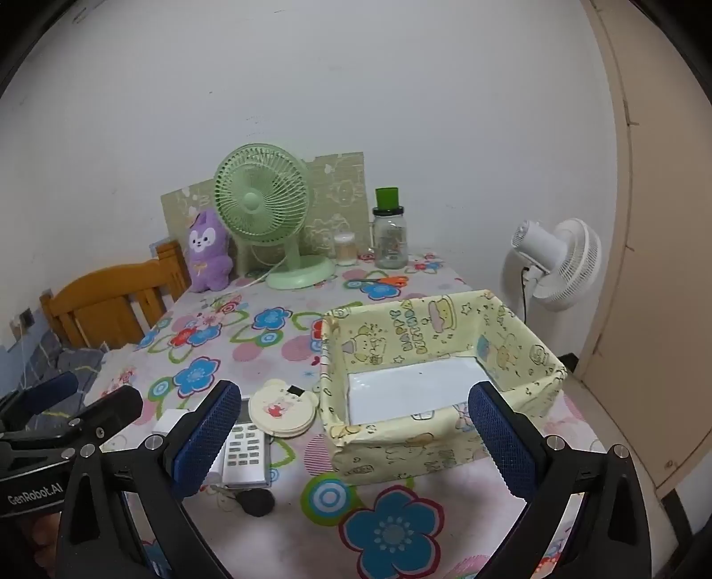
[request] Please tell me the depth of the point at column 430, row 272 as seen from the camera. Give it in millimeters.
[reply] Roughly 590 millimeters.
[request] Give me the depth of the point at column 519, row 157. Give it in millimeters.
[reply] Roughly 639 millimeters.
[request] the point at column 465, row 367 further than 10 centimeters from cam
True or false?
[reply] True.
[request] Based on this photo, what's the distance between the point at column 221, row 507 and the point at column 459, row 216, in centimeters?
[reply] Roughly 82.2 centimeters.
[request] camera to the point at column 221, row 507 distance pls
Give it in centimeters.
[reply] Roughly 18.5 centimeters.
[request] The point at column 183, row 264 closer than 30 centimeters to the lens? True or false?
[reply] False.
